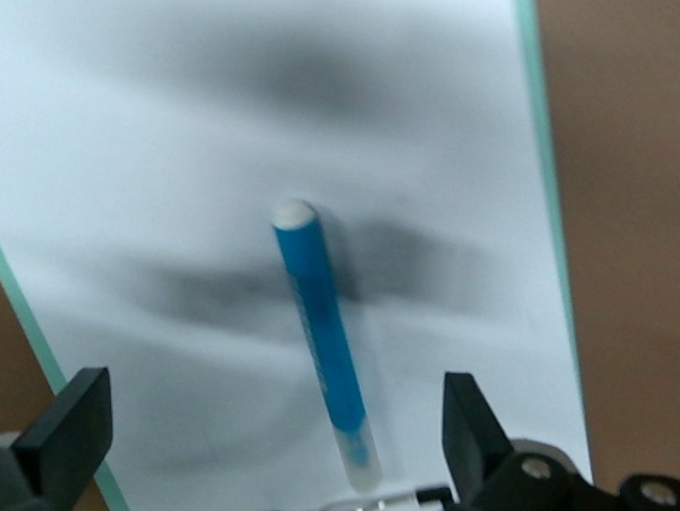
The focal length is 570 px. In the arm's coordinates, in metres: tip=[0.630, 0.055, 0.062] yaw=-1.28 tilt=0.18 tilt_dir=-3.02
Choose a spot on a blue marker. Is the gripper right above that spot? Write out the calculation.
Blue marker: pixel (319, 325)
Going straight down, the gripper lands at: (294, 293)
Gap right in the image ≈ 0.011 m
Gap up in the image ≈ -0.014 m
Image right, in the arm's axes = (cos(yaw), sin(yaw)) = (cos(-1.28), sin(-1.28)) = (0.287, -0.958)
Image up, in the arm's axes = (-sin(yaw), cos(yaw)) = (0.958, 0.287)
Move = gap right · image right + gap up · image up = 0.011 · (0.287, -0.958) + (-0.014) · (0.958, 0.287) = (-0.010, -0.015) m
Goal = tip + move = (0.630, 0.055) + (-0.010, -0.015) = (0.620, 0.040) m
Length of the move = √((-0.010)² + (-0.015)²) = 0.018 m
Lined up (within 0.02 m)? 0.018 < 0.02, so yes
